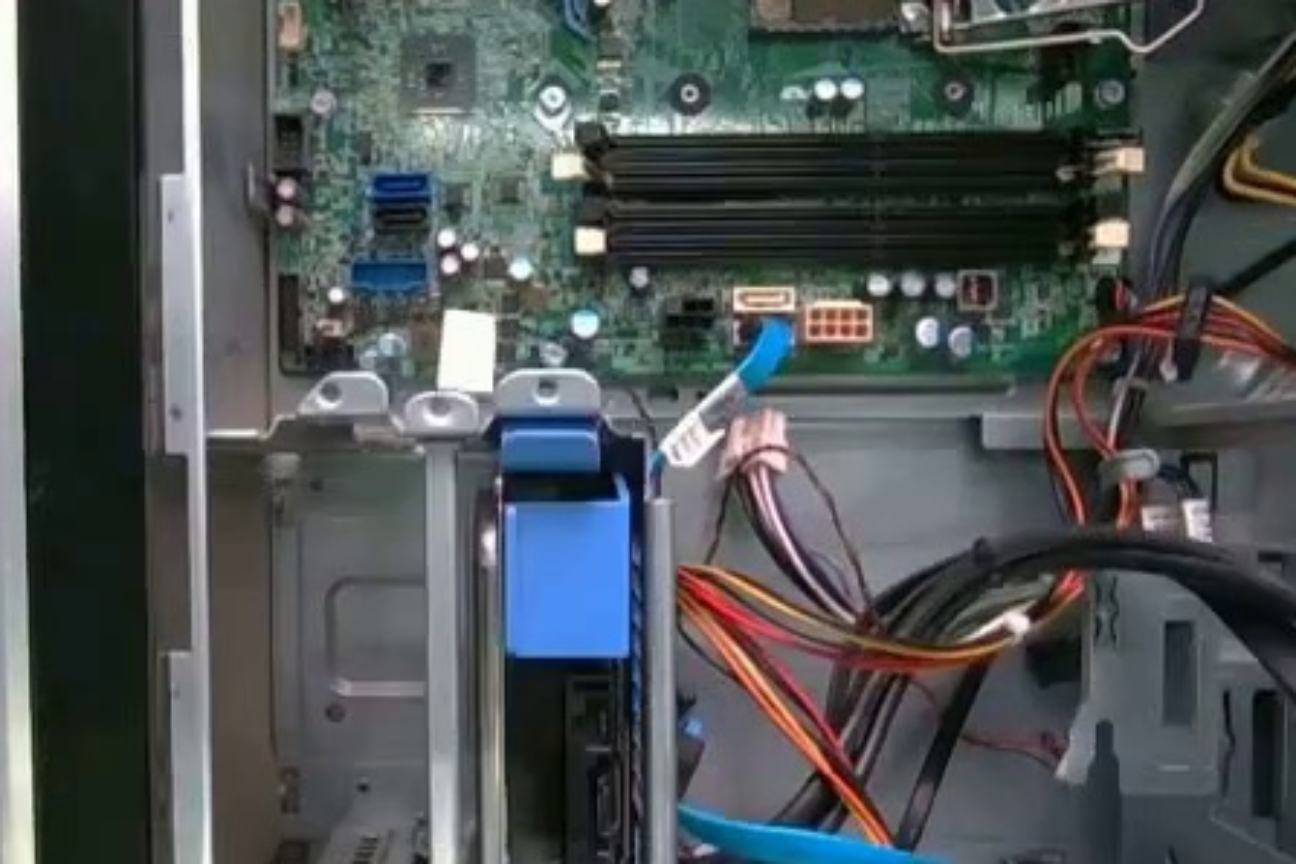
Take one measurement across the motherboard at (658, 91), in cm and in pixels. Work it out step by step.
Real size ≈ 24.5 cm
Opposite edges: (273, 91), (1132, 91)
Apparent size = 1132 - 273 = 859 px
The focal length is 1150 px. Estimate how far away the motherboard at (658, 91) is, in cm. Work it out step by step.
Distance from the camera = focal length × real size / apparent size = 1150 × 24.5 / 859 = 32.8 cm
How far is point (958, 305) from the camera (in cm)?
32.4
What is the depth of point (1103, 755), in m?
0.294
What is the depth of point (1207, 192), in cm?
31.3
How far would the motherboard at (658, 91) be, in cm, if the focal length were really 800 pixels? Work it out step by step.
Distance from the camera = focal length × real size / apparent size = 800 × 24.5 / 859 = 22.8 cm
